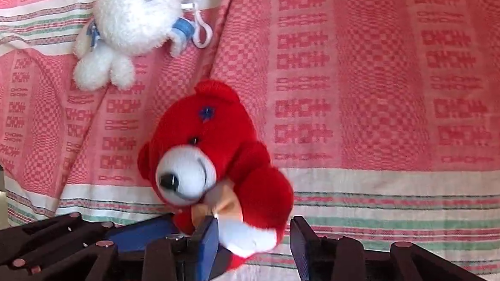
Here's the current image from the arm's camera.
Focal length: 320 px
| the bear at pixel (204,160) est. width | 6.0 cm |
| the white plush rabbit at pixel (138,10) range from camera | 22.8 cm |
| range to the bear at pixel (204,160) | 15.9 cm |
